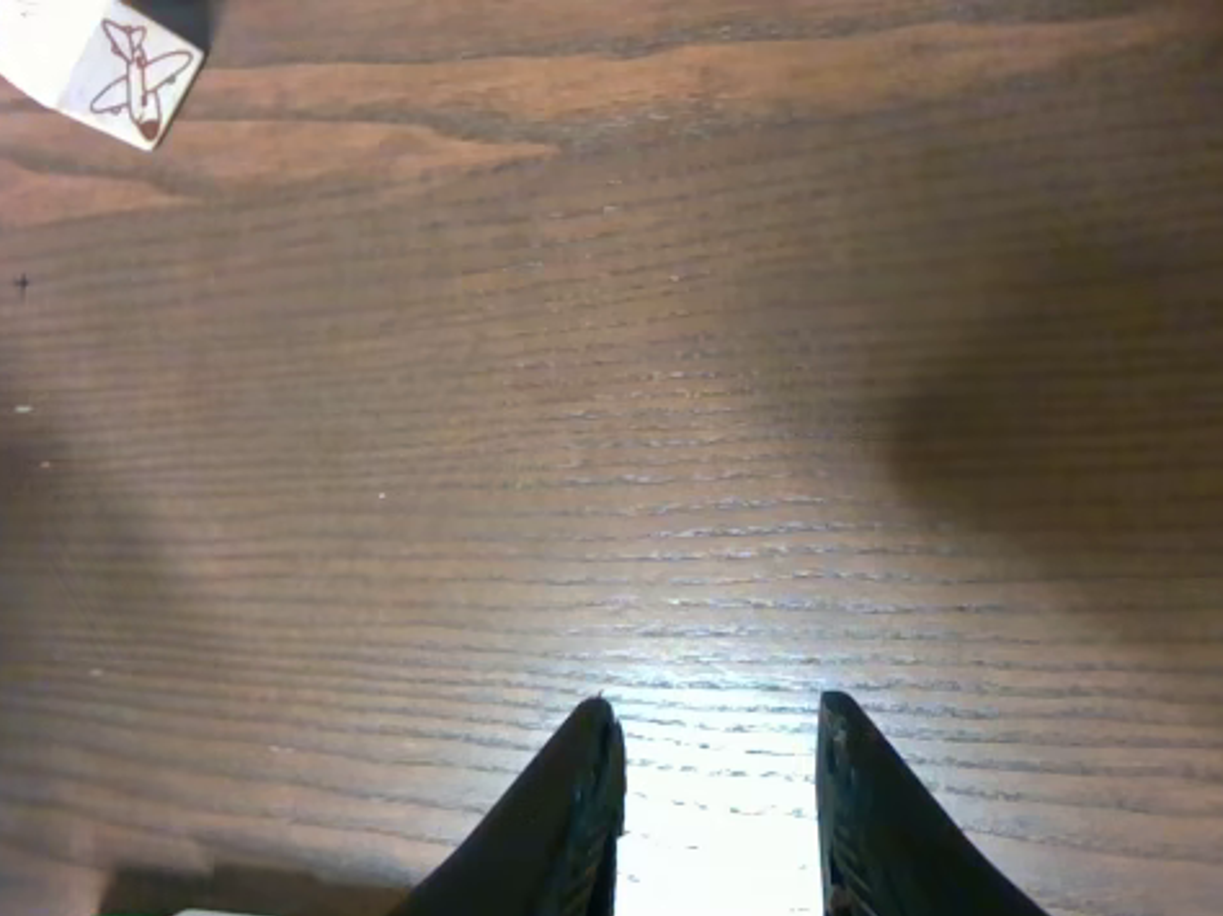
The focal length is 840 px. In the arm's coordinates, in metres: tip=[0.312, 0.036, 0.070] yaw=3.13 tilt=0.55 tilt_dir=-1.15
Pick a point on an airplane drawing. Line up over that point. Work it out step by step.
Airplane drawing: pixel (127, 94)
Going straight down, the gripper lands at: (799, 655)
Error right in the picture ≈ -0.166 m
Error up in the picture ≈ 0.132 m
Picture right, in the arm's axes = (cos(yaw), sin(yaw)) = (cos(3.13), sin(3.13)) = (-1.000, 0.012)
Picture up, in the arm's axes = (-sin(yaw), cos(yaw)) = (-0.012, -1.000)
Move = error right × picture right + error up × picture up = -0.166 × (-1.000, 0.012) + 0.132 × (-0.012, -1.000) = (0.164, -0.134) m
Goal = tip + move = (0.312, 0.036) + (0.164, -0.134) = (0.476, -0.098) m
Distance to move = √(0.164² + (-0.134)²) = 0.212 m
Lined up before moving (within 0.02 m)? 0.212 ≥ 0.02, so no
